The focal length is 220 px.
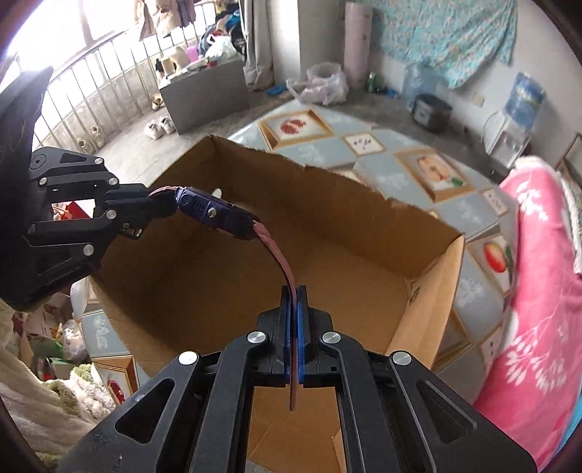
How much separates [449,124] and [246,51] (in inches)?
67.94

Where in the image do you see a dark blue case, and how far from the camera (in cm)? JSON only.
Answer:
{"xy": [215, 213], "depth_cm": 9.8}

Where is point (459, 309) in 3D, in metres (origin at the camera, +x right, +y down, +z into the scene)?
(0.188, 0.082, 0.200)

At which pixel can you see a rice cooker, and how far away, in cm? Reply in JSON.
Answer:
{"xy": [431, 111], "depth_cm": 109.5}

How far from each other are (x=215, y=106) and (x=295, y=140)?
127.3 cm

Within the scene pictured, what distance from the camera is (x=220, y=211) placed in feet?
0.320

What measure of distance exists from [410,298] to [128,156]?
6.280 ft

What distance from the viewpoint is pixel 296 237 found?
259mm

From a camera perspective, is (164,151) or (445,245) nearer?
(445,245)

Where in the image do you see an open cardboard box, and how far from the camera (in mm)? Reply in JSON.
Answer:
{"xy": [346, 204], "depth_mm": 210}

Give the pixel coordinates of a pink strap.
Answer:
(280, 262)

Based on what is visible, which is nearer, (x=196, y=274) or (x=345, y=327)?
(x=345, y=327)

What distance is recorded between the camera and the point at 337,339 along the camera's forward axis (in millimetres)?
75

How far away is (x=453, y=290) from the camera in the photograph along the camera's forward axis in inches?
4.91

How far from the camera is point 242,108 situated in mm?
1366

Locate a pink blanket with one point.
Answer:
(538, 291)

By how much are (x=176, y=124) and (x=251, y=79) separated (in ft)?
2.421

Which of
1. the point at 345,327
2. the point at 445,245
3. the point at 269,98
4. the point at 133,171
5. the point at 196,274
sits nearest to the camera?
the point at 445,245

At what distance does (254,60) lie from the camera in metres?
1.332

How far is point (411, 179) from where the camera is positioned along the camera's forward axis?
0.312 meters

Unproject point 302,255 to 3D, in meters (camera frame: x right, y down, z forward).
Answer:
(0.006, 0.019, 0.247)

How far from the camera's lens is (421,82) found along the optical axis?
3.785 feet
